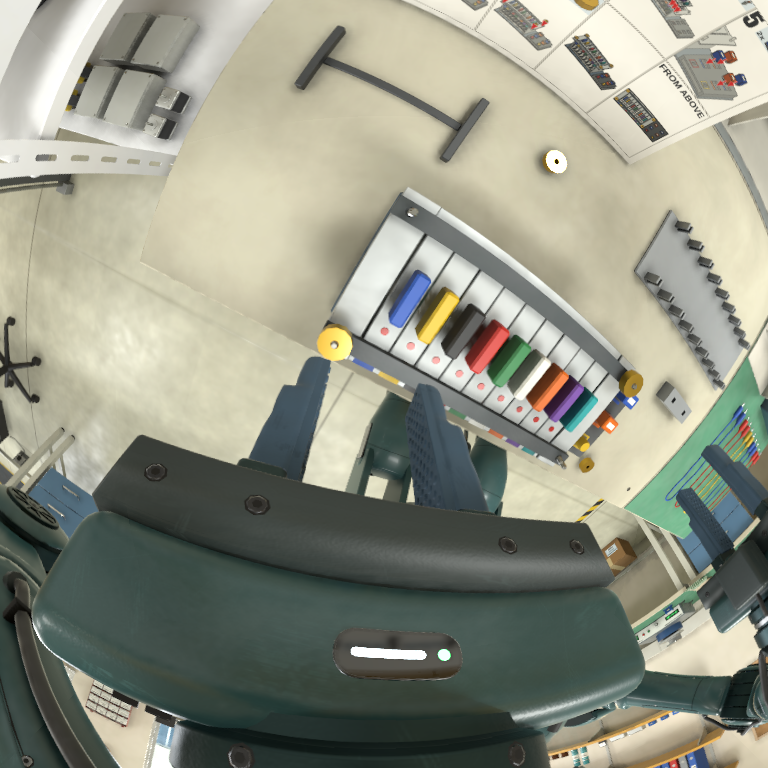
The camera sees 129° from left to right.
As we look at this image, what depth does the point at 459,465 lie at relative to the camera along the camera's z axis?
4.09 inches

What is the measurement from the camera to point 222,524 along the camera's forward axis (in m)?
0.049

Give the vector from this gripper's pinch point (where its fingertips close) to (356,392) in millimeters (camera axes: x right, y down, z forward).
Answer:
(-104, 31, 1212)

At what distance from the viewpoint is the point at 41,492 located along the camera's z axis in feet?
3.606

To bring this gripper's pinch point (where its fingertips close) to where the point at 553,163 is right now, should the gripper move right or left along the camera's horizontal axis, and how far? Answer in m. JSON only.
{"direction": "right", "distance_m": 0.197}

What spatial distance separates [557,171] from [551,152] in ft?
0.077

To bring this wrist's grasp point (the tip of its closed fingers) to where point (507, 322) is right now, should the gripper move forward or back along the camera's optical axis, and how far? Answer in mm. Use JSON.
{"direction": "forward", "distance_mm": 126}

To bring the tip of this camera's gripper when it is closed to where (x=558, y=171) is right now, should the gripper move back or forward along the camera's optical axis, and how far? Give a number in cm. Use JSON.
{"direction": "forward", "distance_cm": 14.6}

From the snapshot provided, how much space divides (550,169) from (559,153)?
0.025 m

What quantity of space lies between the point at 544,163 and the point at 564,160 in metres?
0.025

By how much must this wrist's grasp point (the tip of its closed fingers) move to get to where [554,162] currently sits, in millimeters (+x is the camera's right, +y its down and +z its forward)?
(204, -259, 150)

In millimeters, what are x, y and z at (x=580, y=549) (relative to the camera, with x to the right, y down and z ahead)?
(46, 39, 65)

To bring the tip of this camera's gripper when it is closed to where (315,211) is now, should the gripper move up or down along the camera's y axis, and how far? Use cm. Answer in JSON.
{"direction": "up", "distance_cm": 19.2}

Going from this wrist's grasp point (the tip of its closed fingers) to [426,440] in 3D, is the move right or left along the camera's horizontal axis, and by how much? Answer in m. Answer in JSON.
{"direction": "right", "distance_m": 0.021}

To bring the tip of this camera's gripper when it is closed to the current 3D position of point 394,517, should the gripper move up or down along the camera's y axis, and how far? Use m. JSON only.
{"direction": "down", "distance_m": 0.023}

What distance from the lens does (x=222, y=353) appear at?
50.00 inches

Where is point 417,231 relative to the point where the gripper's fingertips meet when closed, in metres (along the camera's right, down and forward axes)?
(0.032, -0.120, 0.091)

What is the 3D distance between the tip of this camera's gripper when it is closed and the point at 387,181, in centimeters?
28.0

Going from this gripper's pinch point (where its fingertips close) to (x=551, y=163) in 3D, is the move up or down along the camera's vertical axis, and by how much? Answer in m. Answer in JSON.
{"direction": "up", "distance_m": 0.250}

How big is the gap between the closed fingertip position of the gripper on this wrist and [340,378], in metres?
1.192
